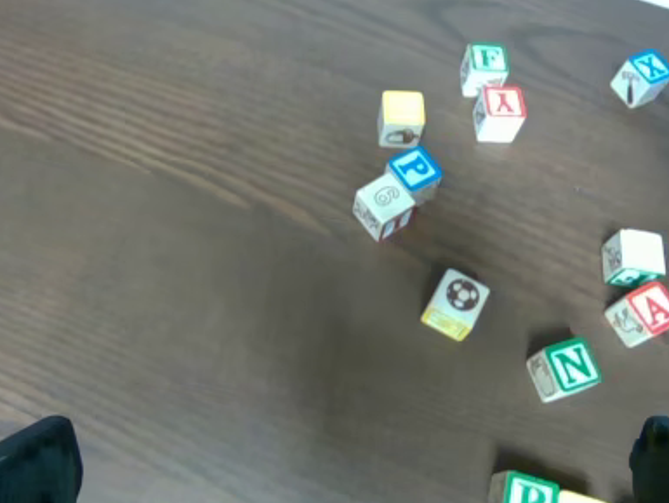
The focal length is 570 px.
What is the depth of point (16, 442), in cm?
8.2
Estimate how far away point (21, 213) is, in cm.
38.7
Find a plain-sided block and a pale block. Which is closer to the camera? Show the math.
Plain-sided block: at (461, 295), depth ≈ 35.7 cm
Pale block: at (647, 73), depth ≈ 45.6 cm
Depths: 35.7 < 45.6
Closer: plain-sided block
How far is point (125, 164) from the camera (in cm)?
41.2
